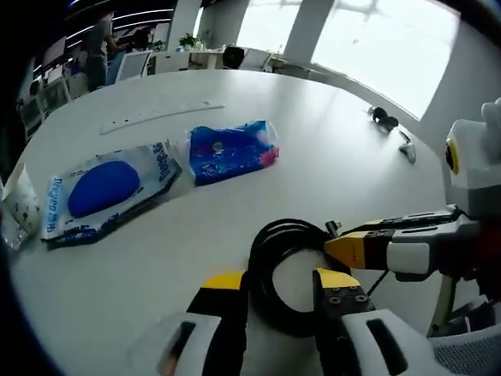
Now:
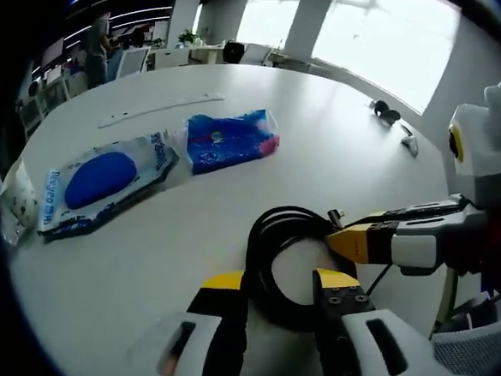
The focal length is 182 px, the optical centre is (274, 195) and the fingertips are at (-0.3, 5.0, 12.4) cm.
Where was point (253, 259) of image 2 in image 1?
[255, 268]
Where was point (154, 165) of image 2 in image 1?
[157, 176]
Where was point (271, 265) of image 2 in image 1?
[271, 274]
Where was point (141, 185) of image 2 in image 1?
[145, 196]
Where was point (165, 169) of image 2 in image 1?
[169, 180]
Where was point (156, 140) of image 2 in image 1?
[158, 151]
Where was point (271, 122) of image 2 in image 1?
[271, 132]
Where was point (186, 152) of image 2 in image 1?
[188, 163]
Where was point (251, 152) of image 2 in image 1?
[252, 163]
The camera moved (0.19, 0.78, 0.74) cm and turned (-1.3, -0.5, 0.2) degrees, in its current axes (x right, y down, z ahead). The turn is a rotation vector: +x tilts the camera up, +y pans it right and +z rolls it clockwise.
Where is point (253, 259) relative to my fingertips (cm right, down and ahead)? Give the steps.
Same point in image 1: (255, 268)
Lens distortion: small
With the camera's turn undone = (255, 268) rotated by (1.3, 0.5, -0.2) degrees = (257, 263)
Parallax in x = 257 - 253 = 4 px, too small to triangulate
Depth ~ 12.9 cm
Right of the camera ~ -1.6 cm
Down from the camera ~ 4.8 cm
Offset = (right, down, depth) - fingertips = (-1.6, 4.8, 12.9) - (-0.3, 5.0, 12.4) = (-1.3, -0.2, 0.5) cm
Would the fingertips close on that exact spot? yes
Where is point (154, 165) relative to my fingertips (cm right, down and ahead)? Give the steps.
Same point in image 1: (157, 176)
Lens distortion: too large to triangulate
Depth ~ 16.7 cm
Right of the camera ~ -13.3 cm
Down from the camera ~ -3.3 cm
Offset = (right, down, depth) - fingertips = (-13.3, -3.3, 16.7) - (-0.3, 5.0, 12.4) = (-13.0, -8.3, 4.3) cm
Would the fingertips close on that exact spot? no
